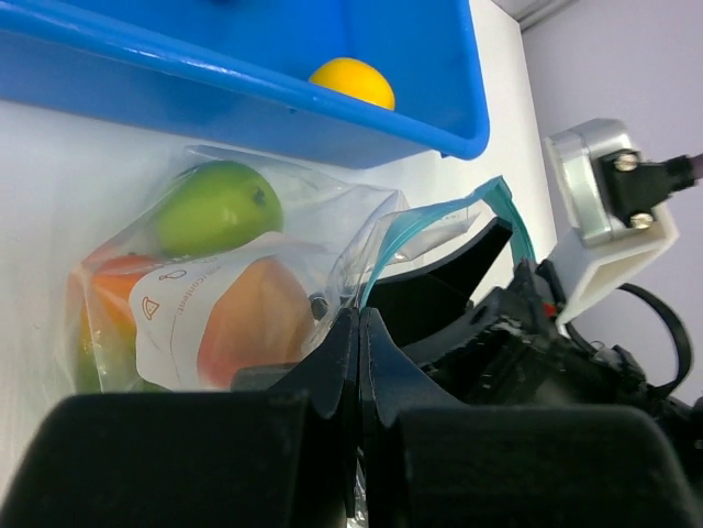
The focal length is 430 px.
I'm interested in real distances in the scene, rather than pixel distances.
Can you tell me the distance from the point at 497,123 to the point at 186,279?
0.58 meters

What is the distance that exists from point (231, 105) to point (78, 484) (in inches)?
10.47

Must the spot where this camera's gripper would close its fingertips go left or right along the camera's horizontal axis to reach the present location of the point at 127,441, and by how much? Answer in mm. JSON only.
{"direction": "left", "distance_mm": 18}

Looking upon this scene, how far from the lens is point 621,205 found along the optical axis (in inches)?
5.46

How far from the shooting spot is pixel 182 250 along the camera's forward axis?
262 mm

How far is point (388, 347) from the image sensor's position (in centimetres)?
10.9

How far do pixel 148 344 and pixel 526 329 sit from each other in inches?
6.79

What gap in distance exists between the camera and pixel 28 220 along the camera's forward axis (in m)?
0.25

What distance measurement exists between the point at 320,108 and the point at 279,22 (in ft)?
0.68

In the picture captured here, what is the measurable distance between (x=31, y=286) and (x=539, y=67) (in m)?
0.85

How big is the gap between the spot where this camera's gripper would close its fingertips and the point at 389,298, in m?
0.08

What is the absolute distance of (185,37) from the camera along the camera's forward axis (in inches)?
13.15

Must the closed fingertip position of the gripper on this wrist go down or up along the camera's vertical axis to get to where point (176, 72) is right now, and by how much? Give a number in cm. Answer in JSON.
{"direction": "up", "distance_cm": 11.0}

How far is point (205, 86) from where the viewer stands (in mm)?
235

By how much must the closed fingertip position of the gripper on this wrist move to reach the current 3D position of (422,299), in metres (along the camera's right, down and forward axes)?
(0.033, -0.001, 0.078)

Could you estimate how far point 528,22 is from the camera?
0.80 metres

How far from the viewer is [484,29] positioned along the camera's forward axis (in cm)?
69.2

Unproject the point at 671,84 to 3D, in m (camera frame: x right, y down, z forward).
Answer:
(0.471, -0.270, 0.636)

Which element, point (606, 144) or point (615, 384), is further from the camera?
point (615, 384)

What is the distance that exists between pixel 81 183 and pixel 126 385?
0.436 feet

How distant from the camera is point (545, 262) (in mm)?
179

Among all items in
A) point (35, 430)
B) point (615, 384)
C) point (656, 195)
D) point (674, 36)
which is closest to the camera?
point (656, 195)

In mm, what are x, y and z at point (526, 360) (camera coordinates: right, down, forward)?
(48, 27, 120)

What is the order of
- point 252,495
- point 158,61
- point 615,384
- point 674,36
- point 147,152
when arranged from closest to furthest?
point 252,495, point 615,384, point 158,61, point 147,152, point 674,36

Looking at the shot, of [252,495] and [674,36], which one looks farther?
[674,36]

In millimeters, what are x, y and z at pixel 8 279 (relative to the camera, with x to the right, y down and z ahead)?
(-196, 8, 238)

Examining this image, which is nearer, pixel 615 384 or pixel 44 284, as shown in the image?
pixel 615 384
